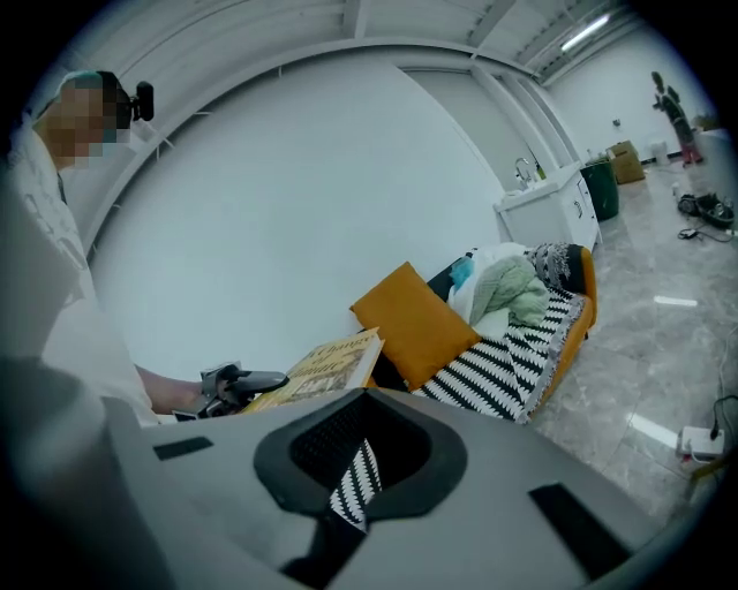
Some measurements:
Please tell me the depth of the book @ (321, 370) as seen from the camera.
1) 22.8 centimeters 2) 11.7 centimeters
1
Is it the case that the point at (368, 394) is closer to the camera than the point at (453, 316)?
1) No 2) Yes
2
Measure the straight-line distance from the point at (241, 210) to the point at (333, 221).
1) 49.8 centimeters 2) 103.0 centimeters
1
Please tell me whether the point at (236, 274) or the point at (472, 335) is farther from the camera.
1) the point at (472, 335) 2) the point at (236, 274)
2
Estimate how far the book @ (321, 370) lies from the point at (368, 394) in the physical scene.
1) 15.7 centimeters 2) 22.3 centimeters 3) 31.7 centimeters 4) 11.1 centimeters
1
